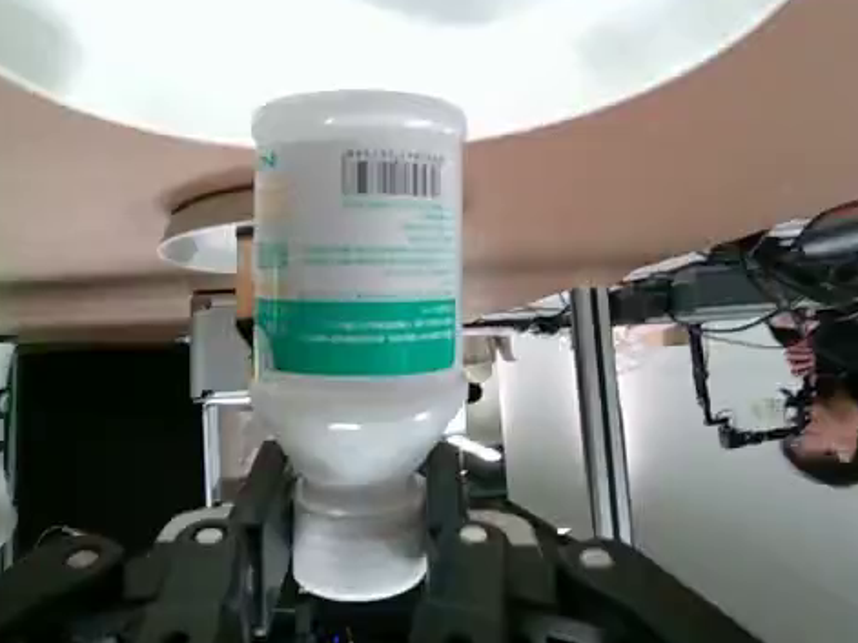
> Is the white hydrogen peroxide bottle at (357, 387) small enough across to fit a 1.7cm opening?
no
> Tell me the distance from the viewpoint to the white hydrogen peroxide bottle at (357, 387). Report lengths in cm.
About 12.9cm from the camera.
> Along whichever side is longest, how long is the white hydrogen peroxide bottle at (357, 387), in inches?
3.9in, roughly.
